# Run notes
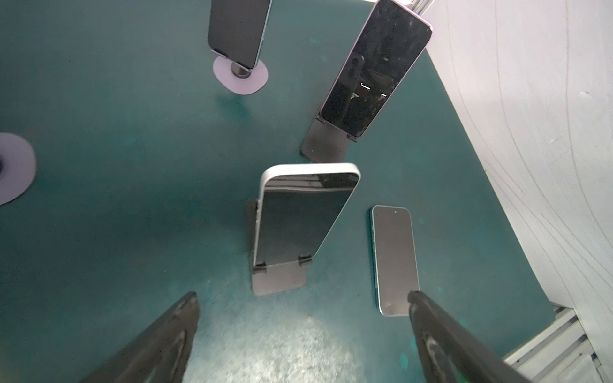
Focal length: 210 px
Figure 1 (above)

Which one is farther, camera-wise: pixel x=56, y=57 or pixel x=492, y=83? pixel x=492, y=83
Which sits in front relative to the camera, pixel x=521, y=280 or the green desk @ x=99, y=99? the green desk @ x=99, y=99
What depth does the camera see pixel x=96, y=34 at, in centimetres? 30.9cm
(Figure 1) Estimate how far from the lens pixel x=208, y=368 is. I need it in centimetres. 23.1cm
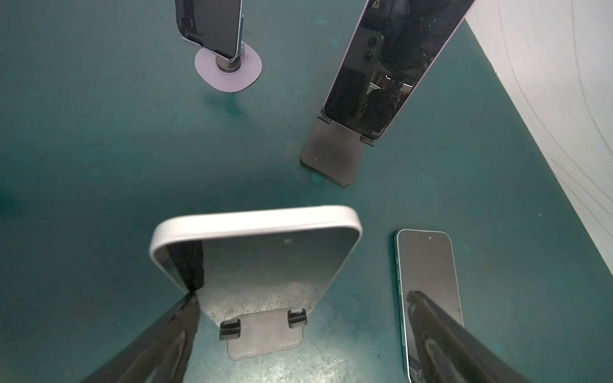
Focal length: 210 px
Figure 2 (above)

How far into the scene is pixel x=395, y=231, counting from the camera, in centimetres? 26.4cm
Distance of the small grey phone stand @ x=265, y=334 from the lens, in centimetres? 20.3cm
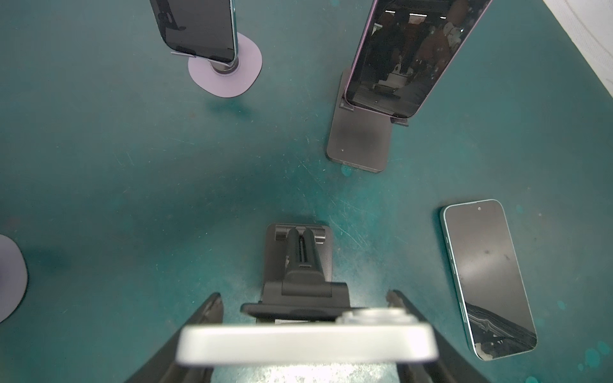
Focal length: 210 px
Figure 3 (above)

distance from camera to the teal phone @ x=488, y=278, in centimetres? 22.9cm
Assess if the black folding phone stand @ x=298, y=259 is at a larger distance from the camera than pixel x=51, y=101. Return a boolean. false
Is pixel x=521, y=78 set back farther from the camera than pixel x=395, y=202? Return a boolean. true
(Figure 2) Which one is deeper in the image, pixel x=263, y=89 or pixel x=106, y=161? pixel x=263, y=89
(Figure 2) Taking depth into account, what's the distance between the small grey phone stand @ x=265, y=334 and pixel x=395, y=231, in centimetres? 17.8cm
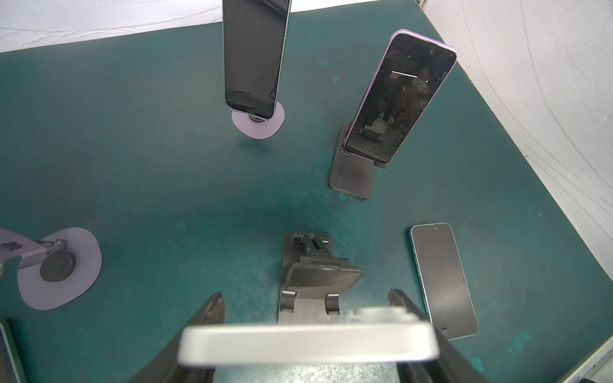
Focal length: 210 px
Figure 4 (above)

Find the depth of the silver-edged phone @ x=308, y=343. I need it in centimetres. 5.2cm
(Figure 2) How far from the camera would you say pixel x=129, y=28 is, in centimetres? 28.5cm
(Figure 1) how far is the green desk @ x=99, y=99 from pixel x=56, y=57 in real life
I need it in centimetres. 7.8cm
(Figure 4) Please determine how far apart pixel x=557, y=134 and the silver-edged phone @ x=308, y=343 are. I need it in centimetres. 61.3cm
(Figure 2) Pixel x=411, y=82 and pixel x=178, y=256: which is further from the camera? pixel x=411, y=82
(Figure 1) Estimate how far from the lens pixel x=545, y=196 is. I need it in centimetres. 41.7cm
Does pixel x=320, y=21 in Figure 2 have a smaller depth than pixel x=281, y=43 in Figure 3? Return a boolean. false
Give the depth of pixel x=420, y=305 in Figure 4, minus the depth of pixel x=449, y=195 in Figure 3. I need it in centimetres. 5.8cm
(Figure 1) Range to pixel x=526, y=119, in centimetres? 42.5cm
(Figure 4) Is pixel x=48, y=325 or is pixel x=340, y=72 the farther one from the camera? pixel x=340, y=72
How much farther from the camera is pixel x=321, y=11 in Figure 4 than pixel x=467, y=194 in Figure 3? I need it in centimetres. 21.7cm
